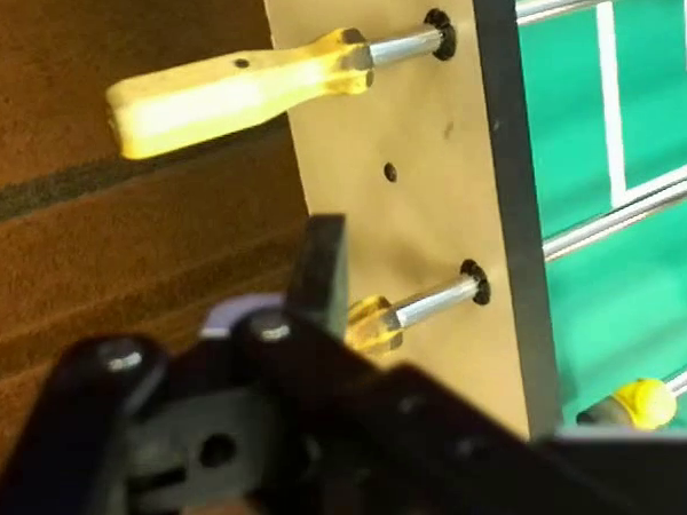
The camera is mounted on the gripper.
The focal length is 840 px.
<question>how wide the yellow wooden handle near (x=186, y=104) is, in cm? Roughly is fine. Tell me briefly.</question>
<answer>About 3 cm.</answer>
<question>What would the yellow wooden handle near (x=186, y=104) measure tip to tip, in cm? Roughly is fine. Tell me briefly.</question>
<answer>I make the yellow wooden handle near (x=186, y=104) about 12 cm.</answer>
